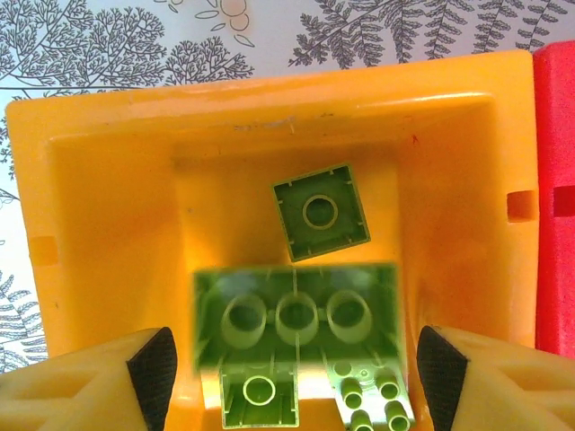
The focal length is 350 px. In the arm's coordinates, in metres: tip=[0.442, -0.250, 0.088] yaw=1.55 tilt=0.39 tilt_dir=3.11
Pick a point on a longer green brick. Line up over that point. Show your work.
Longer green brick: pixel (296, 316)
Where the gripper would land: (295, 290)
Offset right in the image ≈ 0.000 m
Offset up in the image ≈ -0.012 m
Image right, in the arm's axes = (cos(yaw), sin(yaw)) = (cos(1.55), sin(1.55)) = (0.021, 1.000)
Image up, in the arm's axes = (-sin(yaw), cos(yaw)) = (-1.000, 0.021)
Move = offset right · image right + offset up · image up = 0.000 · (0.021, 1.000) + (-0.012) · (-1.000, 0.021) = (0.012, 0.000) m
Target = tip + move = (0.442, -0.250) + (0.012, 0.000) = (0.454, -0.250) m
Length of the move = √(0.012² + 0.000²) = 0.012 m
Already lined up (within 0.02 m)? 0.012 < 0.02, so yes
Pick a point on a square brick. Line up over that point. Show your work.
Square brick: pixel (321, 213)
Where the gripper would land: (295, 290)
Offset right in the image ≈ 0.010 m
Offset up in the image ≈ 0.032 m
Image right, in the arm's axes = (cos(yaw), sin(yaw)) = (cos(1.55), sin(1.55)) = (0.021, 1.000)
Image up, in the arm's axes = (-sin(yaw), cos(yaw)) = (-1.000, 0.021)
Move = offset right · image right + offset up · image up = 0.010 · (0.021, 1.000) + 0.032 · (-1.000, 0.021) = (-0.032, 0.011) m
Target = tip + move = (0.442, -0.250) + (-0.032, 0.011) = (0.410, -0.239) m
Length of the move = √((-0.032)² + 0.011²) = 0.034 m
Already lined up (within 0.02 m)? 0.034 ≥ 0.02, so no
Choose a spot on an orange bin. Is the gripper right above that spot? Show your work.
Orange bin: pixel (109, 180)
Where the gripper would land: (295, 290)
Offset right in the image ≈ -0.052 m
Offset up in the image ≈ 0.045 m
Image right, in the arm's axes = (cos(yaw), sin(yaw)) = (cos(1.55), sin(1.55)) = (0.021, 1.000)
Image up, in the arm's axes = (-sin(yaw), cos(yaw)) = (-1.000, 0.021)
Move = offset right · image right + offset up · image up = -0.052 · (0.021, 1.000) + 0.045 · (-1.000, 0.021) = (-0.046, -0.051) m
Target = tip + move = (0.442, -0.250) + (-0.046, -0.051) = (0.396, -0.301) m
Length of the move = √((-0.046)² + (-0.051)²) = 0.069 m
Lined up (within 0.02 m)? 0.069 ≥ 0.02, so no
